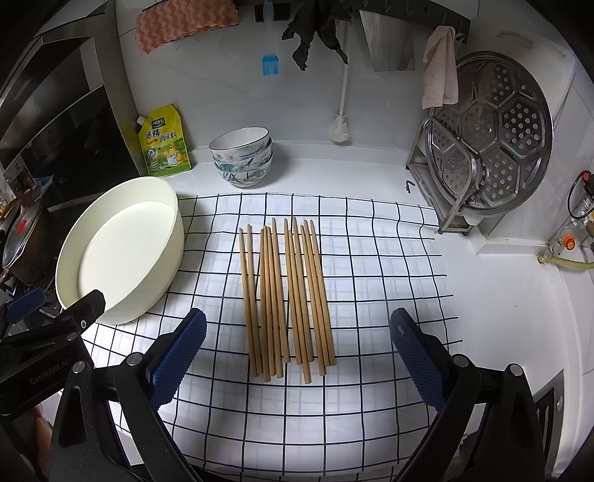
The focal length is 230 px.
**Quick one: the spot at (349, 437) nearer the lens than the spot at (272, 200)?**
Yes.

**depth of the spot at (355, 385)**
The depth is 0.244 metres.

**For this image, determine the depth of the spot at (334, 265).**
It's 0.344 metres away.

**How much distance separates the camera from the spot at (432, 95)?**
0.278 metres.

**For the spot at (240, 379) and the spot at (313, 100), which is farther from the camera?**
The spot at (313, 100) is further.

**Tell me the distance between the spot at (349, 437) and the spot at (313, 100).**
Roughly 0.574 metres in a straight line.

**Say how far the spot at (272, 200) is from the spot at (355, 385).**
0.320 metres or so.

